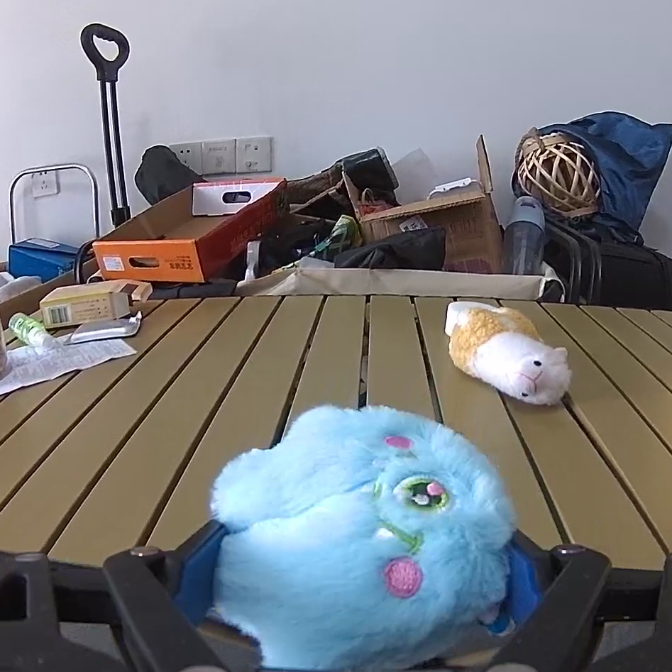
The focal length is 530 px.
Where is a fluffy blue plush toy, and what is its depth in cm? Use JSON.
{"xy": [362, 524], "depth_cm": 11.9}
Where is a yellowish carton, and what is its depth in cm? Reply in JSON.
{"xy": [93, 304], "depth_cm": 63.5}
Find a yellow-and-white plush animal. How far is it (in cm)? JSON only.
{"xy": [508, 350], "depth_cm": 43.0}
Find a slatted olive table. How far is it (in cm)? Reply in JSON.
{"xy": [192, 417], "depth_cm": 41.6}
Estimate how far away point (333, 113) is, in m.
1.128
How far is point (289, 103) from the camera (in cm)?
111.8
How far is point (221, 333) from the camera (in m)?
0.601
